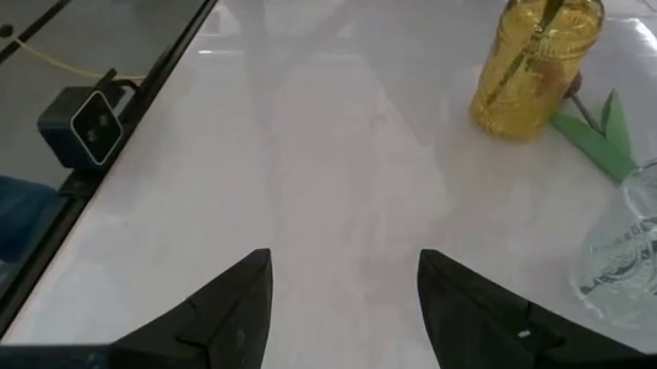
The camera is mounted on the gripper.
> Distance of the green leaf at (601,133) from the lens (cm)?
Around 32.5 centimeters.
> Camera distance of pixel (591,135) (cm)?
About 32.0 centimeters.
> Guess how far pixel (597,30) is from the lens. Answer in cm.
I'd estimate 27.0 centimeters.
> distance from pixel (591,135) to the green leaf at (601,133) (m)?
The distance is about 0.012 meters.
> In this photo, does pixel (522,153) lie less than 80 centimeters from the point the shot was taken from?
yep
